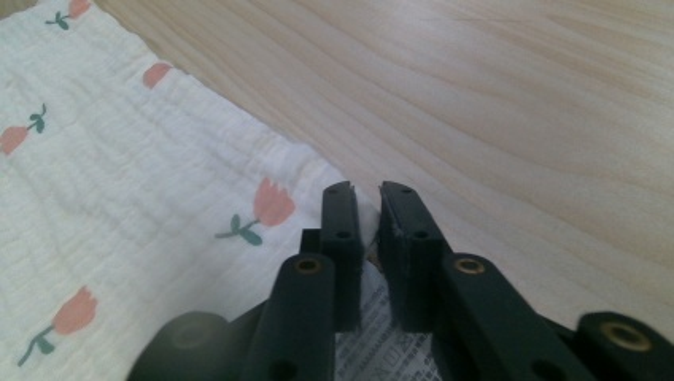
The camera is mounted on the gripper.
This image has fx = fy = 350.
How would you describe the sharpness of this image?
The image is somewhat soft and grainy, with little fine detail.

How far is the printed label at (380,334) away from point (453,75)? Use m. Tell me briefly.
That's roughly 0.106 m.

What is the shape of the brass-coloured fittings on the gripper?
Circular, like small rings.

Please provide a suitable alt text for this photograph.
A dark robotic gripper is positioned over the edge of a white floral cloth on a light wooden surface.

